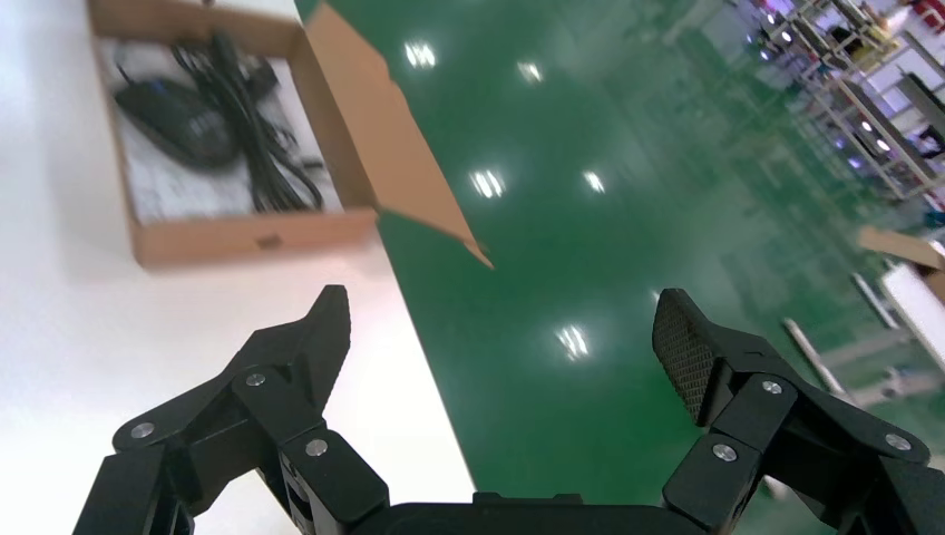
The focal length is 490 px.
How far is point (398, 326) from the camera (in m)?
0.435
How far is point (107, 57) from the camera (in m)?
0.407
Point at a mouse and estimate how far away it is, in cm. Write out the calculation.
Position in the image: (172, 114)
Edge pixels: (135, 82), (227, 164)
Apparent span = √((227 - 135)² + (164 - 82)²) = 123 px
Actual span ≈ 9.8 cm
Distance from the camera = focal length × actual span / apparent span = 490 × 9.8 / 123 = 39.0 cm
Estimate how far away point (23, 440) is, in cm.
28.2
